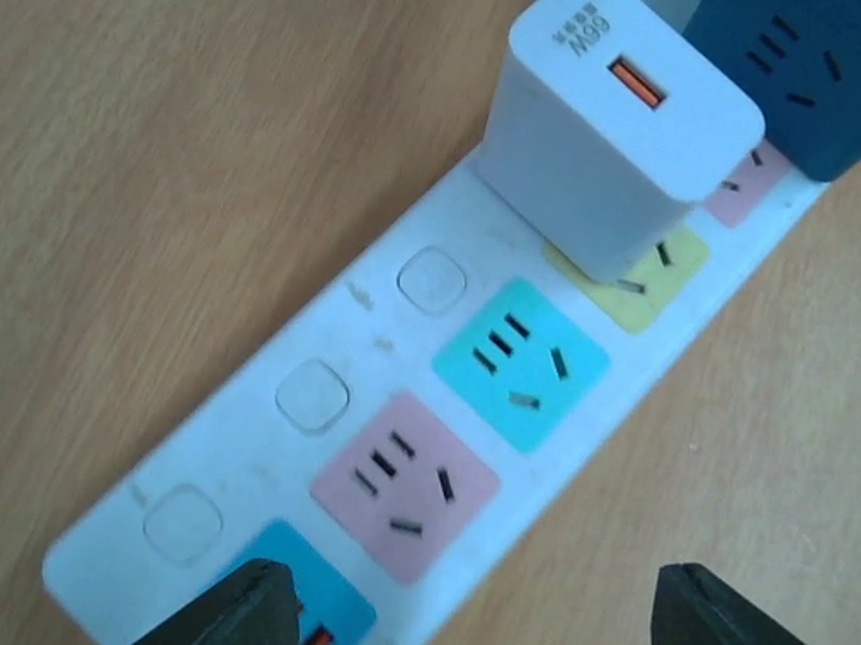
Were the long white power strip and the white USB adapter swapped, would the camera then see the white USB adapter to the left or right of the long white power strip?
left

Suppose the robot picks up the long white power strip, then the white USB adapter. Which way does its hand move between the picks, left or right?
right

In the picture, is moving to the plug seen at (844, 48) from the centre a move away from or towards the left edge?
away from

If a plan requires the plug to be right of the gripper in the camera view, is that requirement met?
yes

